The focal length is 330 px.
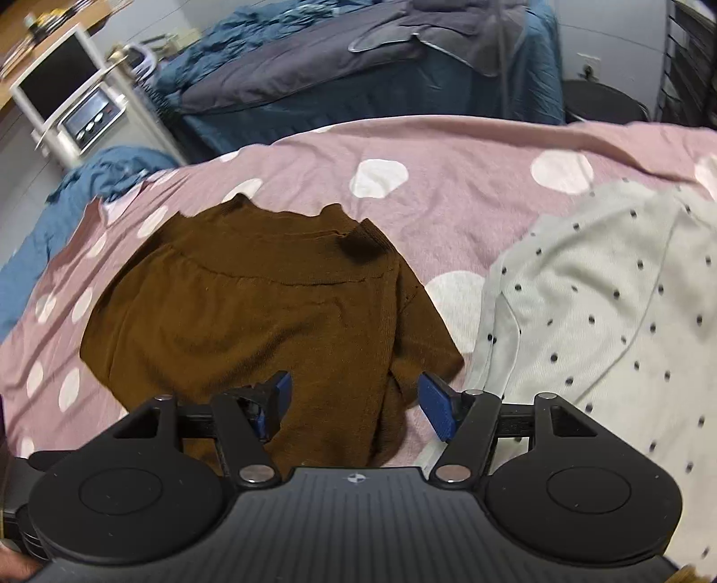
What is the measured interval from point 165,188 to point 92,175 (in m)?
0.332

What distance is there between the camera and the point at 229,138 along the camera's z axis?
4.102 ft

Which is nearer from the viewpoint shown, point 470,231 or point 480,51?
point 470,231

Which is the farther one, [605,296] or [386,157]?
[386,157]

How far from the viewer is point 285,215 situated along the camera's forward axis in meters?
0.360

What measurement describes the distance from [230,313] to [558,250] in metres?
0.267

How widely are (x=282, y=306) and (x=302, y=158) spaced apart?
0.902 feet

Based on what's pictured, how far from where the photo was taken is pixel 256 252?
0.318 meters

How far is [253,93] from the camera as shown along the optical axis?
946 mm

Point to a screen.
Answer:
[67,99]

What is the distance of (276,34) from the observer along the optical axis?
43.30 inches

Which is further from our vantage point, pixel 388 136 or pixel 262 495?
pixel 388 136

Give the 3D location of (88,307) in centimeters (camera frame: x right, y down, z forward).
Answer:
(-48.4, 2.3, 44.7)

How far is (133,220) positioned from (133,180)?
0.726 ft

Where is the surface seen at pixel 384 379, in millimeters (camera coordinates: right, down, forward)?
(16, 57, 219)

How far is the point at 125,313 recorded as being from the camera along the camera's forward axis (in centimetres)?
34.2

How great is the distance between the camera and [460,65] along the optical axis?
580mm

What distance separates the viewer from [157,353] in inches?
11.42
